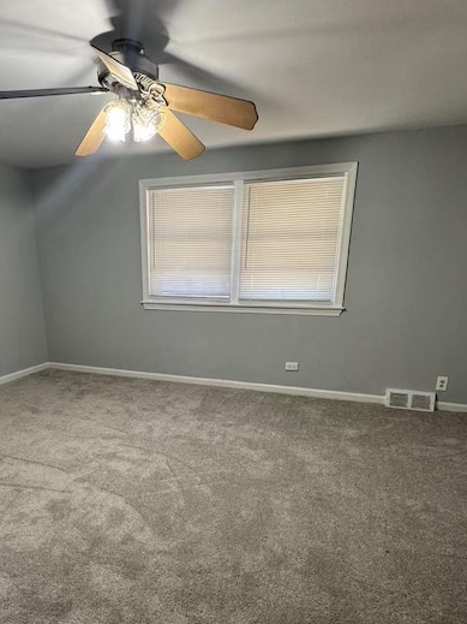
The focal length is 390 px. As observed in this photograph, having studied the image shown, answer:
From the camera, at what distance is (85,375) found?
4.46m

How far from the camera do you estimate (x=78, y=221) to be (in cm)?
446

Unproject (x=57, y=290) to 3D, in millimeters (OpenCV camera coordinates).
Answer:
(-2175, -221, 4617)

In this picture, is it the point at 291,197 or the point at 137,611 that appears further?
the point at 291,197

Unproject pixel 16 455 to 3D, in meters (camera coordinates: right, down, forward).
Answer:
(-1.58, 1.04, 2.47)

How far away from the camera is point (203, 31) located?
207 cm

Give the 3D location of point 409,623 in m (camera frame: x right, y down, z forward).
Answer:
(0.69, 1.22, 1.38)

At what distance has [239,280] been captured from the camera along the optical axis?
4.08 m

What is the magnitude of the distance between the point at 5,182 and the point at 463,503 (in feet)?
16.2

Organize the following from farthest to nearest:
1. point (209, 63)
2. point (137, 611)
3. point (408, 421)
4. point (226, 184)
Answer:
1. point (226, 184)
2. point (408, 421)
3. point (209, 63)
4. point (137, 611)

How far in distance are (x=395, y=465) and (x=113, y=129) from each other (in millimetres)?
2693

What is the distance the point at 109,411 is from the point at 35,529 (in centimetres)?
165

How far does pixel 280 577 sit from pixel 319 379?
8.35ft

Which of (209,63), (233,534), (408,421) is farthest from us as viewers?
(408,421)

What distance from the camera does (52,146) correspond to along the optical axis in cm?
368

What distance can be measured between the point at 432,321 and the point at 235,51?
2.68 m

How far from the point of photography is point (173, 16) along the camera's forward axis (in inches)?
76.0

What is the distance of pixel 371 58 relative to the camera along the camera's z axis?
241 centimetres

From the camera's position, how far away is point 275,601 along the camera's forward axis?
142cm

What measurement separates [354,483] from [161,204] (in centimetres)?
324

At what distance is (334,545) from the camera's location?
5.87 ft

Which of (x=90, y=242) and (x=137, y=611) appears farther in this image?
(x=90, y=242)

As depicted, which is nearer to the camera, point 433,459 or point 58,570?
point 58,570
